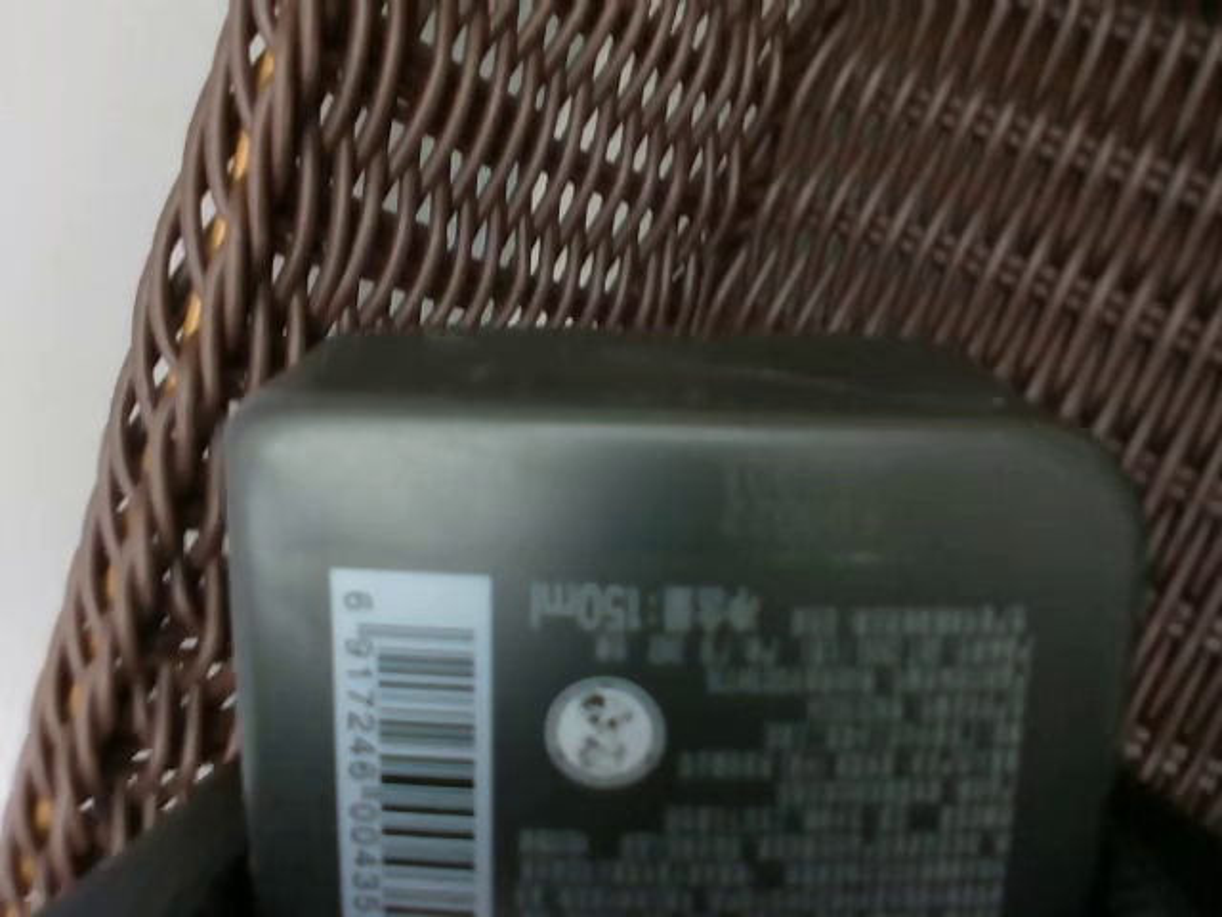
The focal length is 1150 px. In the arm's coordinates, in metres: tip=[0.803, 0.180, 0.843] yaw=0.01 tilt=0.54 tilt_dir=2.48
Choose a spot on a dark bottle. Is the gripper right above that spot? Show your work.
Dark bottle: pixel (669, 652)
Spot straight below the gripper: (652, 748)
Gap right in the picture: about 0.019 m
Gap up in the picture: about 0.021 m
Picture right, in the arm's axes = (cos(yaw), sin(yaw)) = (cos(0.01), sin(0.01)) = (1.000, 0.010)
Picture up, in the arm's axes = (-sin(yaw), cos(yaw)) = (-0.010, 1.000)
Move = gap right * picture right + gap up * picture up = 0.019 * (1.000, 0.010) + 0.021 * (-0.010, 1.000) = (0.019, 0.021) m
New position = tip + move = (0.803, 0.180) + (0.019, 0.021) = (0.822, 0.201) m
Distance to move = sqrt(0.019^2 + 0.021^2) = 0.028 m
Lined up (within 0.02 m)? 0.028 >= 0.02, so no
